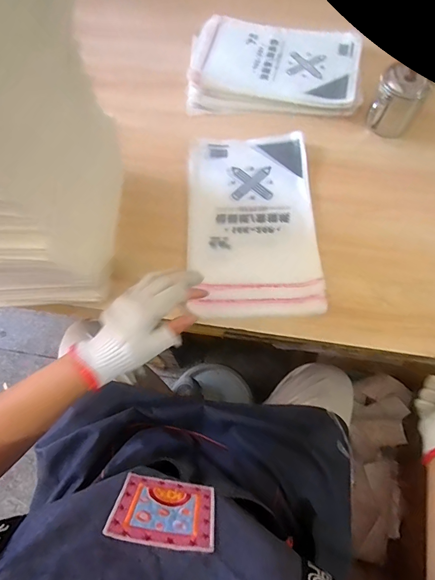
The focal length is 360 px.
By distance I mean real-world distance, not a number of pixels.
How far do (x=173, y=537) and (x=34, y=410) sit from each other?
0.651 ft

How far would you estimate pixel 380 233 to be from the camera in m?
0.60

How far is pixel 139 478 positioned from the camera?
0.33 metres

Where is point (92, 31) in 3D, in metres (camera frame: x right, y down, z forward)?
(-0.241, -0.499, 0.689)

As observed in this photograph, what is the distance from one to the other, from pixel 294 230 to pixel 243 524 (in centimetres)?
42.9

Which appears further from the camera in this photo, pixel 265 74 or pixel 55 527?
pixel 265 74

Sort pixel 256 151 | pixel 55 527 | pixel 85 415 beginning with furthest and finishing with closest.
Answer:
pixel 256 151, pixel 85 415, pixel 55 527

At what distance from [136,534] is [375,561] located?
3.269 feet

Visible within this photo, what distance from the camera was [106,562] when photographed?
9.08 inches

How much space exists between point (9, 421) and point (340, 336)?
42.8 cm

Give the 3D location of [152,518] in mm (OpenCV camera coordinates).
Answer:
(-51, 179, 279)

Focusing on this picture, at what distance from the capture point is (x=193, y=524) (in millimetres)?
278

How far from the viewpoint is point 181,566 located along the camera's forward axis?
242mm

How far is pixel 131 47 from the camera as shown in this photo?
2.404 feet

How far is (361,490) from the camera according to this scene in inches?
42.70

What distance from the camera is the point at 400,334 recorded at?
516 mm

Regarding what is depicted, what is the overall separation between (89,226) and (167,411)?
325mm

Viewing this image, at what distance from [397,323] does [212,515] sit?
382mm

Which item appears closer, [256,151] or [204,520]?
[204,520]

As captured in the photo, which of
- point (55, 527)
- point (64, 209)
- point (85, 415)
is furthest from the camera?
point (85, 415)

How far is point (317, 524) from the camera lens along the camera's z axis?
1.615 feet

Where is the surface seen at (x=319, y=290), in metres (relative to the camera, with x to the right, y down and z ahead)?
(0.154, 0.001, 0.540)
